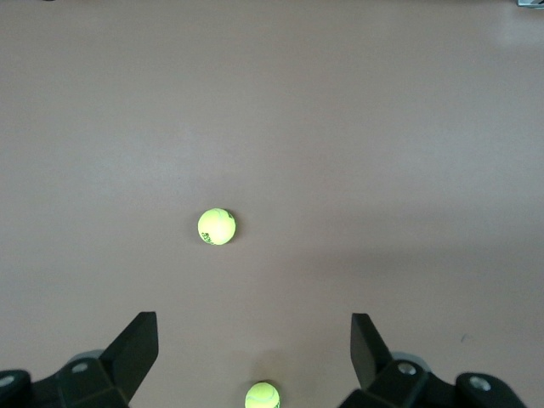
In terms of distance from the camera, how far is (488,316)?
66.4 centimetres

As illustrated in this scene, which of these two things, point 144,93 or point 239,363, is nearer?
point 144,93

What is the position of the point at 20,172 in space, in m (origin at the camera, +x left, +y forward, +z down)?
(0.493, 0.634, -0.067)

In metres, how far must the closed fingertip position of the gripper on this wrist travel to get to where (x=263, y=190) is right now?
0.487

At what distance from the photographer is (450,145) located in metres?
0.640

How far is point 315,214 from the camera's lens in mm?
646

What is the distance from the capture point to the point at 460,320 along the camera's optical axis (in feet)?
2.179

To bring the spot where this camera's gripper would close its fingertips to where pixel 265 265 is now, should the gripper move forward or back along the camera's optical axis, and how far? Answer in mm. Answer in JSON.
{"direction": "forward", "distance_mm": 488}

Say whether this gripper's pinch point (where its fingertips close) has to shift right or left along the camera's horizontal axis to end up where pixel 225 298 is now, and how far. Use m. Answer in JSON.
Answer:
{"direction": "left", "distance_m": 0.087}

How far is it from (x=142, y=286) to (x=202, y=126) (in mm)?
337

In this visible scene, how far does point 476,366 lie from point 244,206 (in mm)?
578

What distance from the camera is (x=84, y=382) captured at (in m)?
0.103

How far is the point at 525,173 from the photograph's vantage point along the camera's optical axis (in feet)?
2.119

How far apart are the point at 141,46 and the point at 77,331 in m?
0.577

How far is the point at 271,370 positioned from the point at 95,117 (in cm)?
60.9

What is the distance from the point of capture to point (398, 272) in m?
0.656

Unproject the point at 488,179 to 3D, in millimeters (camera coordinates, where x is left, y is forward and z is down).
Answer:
(-422, 646, -55)

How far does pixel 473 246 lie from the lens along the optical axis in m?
0.654

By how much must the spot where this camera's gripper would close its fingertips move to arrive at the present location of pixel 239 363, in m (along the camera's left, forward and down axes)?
(0.062, 0.503, 0.255)

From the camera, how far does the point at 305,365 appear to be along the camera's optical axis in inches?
26.32

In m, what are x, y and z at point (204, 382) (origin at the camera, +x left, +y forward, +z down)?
(0.144, 0.670, 0.357)

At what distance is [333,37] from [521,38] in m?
0.360

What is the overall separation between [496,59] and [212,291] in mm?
715
